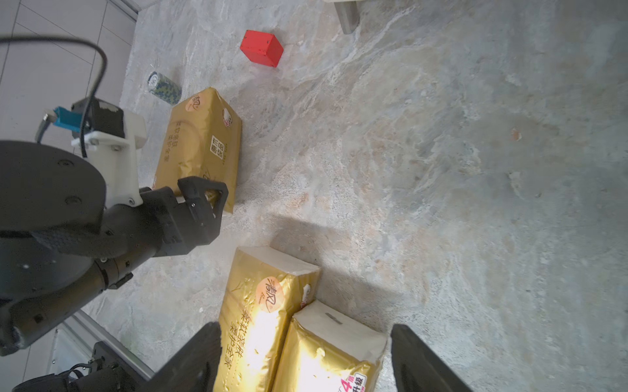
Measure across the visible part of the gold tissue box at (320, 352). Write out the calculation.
Real size ≈ 8.4 cm
Edge pixels: (284, 343), (380, 368)
Size in the image = √((380 − 284)² + (368 − 343)²) = 99 px
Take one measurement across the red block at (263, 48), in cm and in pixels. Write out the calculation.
Real size ≈ 6.5 cm
Edge pixels: (242, 42), (282, 53)
Size in the image = √((282 − 242)² + (53 − 42)²) = 41 px
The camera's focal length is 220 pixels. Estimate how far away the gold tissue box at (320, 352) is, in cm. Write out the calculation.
Distance from the camera = focal length × real size ÷ size in the image = 220 × 8.4 ÷ 99 = 18.7 cm
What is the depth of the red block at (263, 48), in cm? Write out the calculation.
Distance from the camera = focal length × real size ÷ size in the image = 220 × 6.5 ÷ 41 = 34.9 cm
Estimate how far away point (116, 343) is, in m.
0.446
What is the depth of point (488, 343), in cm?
19.4
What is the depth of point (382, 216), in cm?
24.7
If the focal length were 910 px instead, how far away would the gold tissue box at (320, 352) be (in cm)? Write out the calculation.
Distance from the camera = focal length × real size ÷ size in the image = 910 × 8.4 ÷ 99 = 77.2 cm
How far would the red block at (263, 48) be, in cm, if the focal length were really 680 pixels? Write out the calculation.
Distance from the camera = focal length × real size ÷ size in the image = 680 × 6.5 ÷ 41 = 107.8 cm
